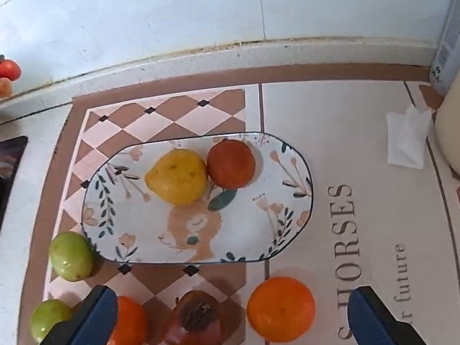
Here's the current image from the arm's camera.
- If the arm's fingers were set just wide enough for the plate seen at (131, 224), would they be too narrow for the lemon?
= no
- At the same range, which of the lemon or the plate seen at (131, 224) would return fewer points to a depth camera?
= the lemon
